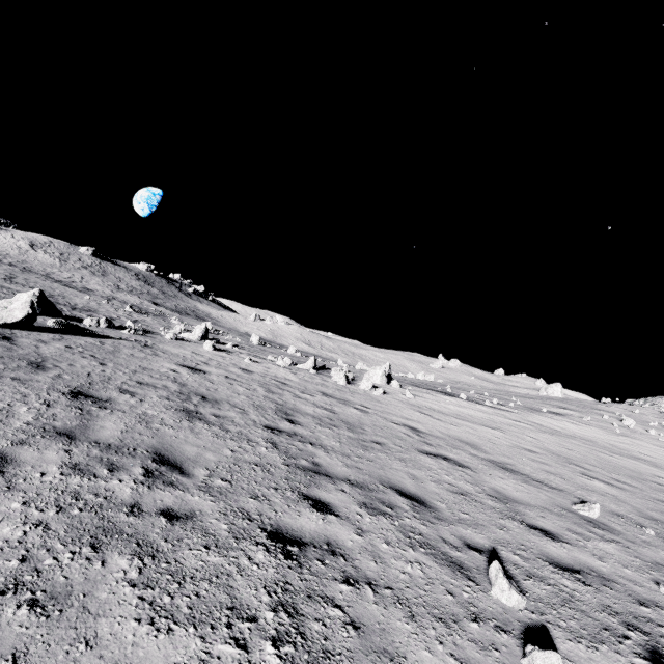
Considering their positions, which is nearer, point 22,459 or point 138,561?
point 138,561

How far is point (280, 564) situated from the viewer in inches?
137

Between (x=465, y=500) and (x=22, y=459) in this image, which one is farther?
(x=465, y=500)

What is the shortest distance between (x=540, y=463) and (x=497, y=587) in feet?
27.3

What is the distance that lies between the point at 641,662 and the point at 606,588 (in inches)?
53.1

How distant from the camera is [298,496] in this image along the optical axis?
5.02 meters

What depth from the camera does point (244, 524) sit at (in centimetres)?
402

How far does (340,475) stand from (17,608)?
4546 millimetres

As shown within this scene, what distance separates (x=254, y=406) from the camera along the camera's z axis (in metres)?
9.62

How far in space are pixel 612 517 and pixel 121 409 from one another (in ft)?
35.6

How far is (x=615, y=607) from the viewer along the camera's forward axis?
4160 millimetres

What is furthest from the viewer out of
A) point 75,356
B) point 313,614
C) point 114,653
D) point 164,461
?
point 75,356

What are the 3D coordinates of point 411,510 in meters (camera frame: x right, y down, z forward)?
(1.30, 2.93, 5.43)

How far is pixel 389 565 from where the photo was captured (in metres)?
3.90

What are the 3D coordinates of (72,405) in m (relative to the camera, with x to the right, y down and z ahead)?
(-4.98, 1.40, 6.37)

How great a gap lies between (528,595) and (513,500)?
3308 mm

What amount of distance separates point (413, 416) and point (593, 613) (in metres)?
9.34

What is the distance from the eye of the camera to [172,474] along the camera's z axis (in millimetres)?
4758

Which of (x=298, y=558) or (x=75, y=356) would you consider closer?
(x=298, y=558)

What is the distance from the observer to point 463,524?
5402 millimetres

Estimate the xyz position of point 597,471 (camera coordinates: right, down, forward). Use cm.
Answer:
(893, 470, 1118)

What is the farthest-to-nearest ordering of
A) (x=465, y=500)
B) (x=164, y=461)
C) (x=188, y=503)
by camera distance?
1. (x=465, y=500)
2. (x=164, y=461)
3. (x=188, y=503)

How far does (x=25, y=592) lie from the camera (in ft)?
8.25
